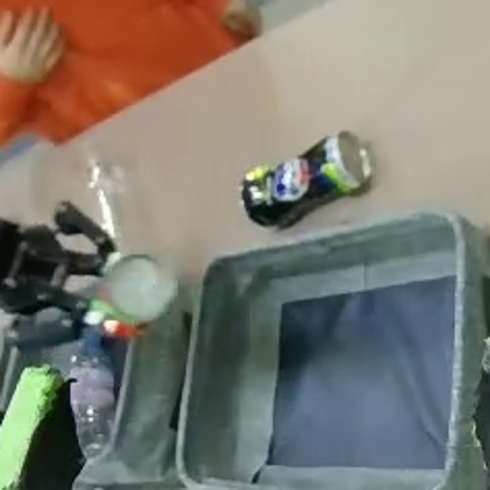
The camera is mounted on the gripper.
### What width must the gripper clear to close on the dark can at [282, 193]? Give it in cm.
5.3

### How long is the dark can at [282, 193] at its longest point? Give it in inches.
5.3

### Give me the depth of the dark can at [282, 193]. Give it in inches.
29.4

